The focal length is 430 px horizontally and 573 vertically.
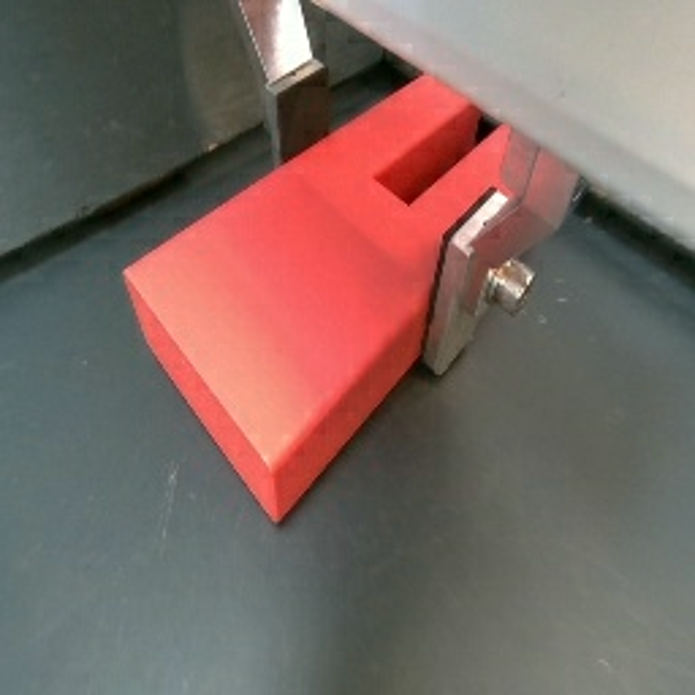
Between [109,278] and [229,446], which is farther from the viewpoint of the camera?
[109,278]

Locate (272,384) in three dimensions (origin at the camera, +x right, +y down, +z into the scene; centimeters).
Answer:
(-1.6, 0.6, 10.5)

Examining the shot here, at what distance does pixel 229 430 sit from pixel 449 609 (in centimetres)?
6.3

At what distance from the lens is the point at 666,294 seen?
15.9cm

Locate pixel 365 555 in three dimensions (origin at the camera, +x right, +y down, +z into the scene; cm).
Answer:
(0.7, 3.9, 10.7)

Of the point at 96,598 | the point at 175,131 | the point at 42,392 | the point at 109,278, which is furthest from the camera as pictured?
the point at 175,131

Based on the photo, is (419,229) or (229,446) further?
(419,229)

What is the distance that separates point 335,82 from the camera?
8.37 inches

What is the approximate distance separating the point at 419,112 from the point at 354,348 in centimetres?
10.2

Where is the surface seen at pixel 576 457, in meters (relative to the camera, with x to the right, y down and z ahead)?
(0.070, 0.023, 0.124)

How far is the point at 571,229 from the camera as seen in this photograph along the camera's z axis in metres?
0.18

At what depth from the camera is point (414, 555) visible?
0.354 ft

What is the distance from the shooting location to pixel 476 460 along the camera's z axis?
0.12 m

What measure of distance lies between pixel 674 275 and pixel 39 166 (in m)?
0.24

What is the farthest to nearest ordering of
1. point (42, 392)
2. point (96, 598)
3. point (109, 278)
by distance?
1. point (109, 278)
2. point (42, 392)
3. point (96, 598)

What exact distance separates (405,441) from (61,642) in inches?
3.62

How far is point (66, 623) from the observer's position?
0.10 metres

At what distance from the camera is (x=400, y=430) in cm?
12.6

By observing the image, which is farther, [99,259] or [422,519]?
[99,259]

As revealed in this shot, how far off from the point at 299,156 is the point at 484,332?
80mm

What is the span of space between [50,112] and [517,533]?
18.3 cm

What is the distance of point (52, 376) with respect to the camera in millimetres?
129

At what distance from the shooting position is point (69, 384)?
12.8 cm
